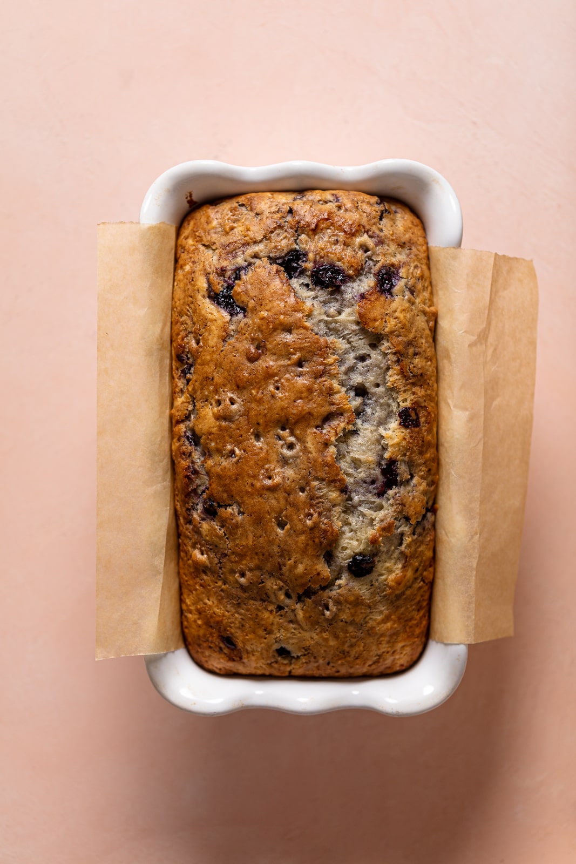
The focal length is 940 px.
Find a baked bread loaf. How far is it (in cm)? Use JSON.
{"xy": [303, 433], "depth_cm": 42.8}
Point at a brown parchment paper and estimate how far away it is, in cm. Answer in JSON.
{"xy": [466, 440], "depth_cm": 44.8}
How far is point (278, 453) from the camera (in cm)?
43.1
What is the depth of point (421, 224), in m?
0.458
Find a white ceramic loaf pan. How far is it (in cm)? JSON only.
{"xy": [438, 233], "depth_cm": 45.0}
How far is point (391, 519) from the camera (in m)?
0.438
